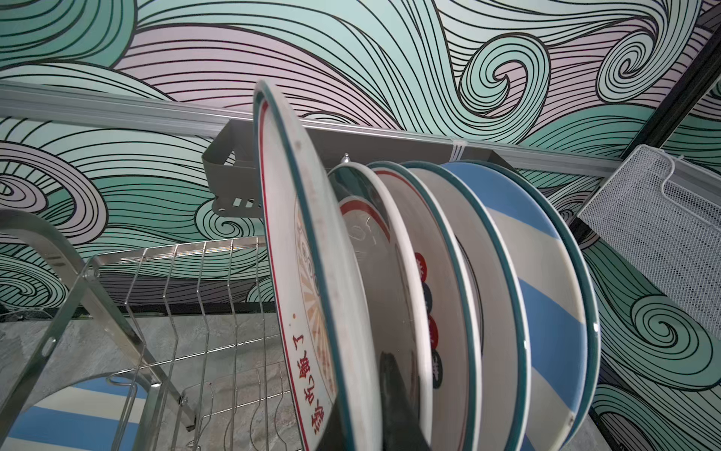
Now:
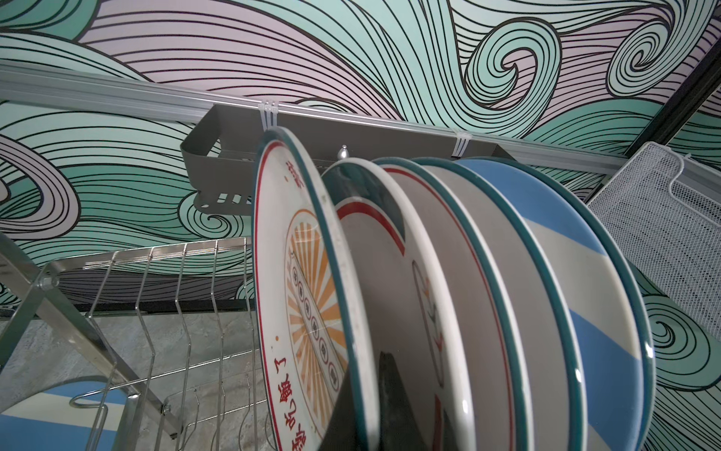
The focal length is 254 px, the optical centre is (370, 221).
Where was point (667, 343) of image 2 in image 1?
[670, 343]
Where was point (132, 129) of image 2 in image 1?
[157, 143]
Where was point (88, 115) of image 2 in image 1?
[119, 132]
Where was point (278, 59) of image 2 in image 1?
[286, 77]
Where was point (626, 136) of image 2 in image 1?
[620, 140]
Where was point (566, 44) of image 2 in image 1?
[554, 55]
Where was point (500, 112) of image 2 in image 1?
[495, 120]
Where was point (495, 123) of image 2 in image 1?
[490, 130]
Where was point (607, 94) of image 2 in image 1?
[598, 100]
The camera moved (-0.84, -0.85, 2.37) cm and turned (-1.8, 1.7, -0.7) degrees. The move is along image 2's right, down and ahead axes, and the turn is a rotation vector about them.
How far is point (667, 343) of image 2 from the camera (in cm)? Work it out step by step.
Match in image 1: (670, 343)
Lens distortion: small, but non-square pixels can throw off triangulation
Depth: about 44.6 cm
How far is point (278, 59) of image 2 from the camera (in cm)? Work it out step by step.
Match in image 1: (286, 77)
Lens distortion: small, but non-square pixels can throw off triangulation
Depth: about 31.6 cm
